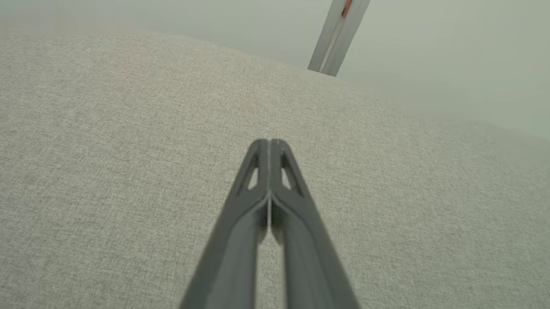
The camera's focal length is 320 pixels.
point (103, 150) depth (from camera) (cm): 23.6
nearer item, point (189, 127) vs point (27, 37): point (189, 127)
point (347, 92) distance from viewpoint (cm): 45.0
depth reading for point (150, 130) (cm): 26.6
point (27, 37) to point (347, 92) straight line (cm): 41.2
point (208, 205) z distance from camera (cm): 22.9
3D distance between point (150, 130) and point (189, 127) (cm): 3.4
